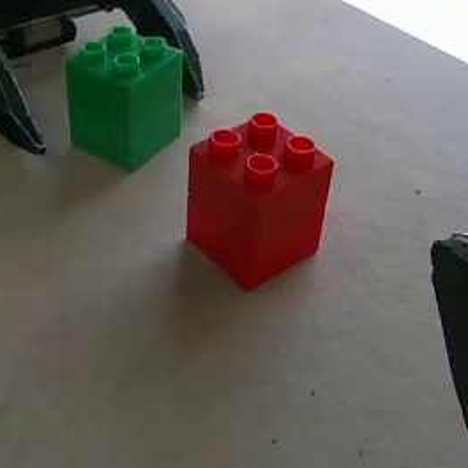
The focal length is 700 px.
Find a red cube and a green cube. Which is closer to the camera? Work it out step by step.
Red cube: at (260, 179), depth ≈ 18.9 cm
Green cube: at (122, 76), depth ≈ 23.9 cm
Depths: 18.9 < 23.9
Closer: red cube
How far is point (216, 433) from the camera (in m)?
0.173
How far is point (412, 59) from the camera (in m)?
0.309
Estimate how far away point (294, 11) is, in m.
0.348
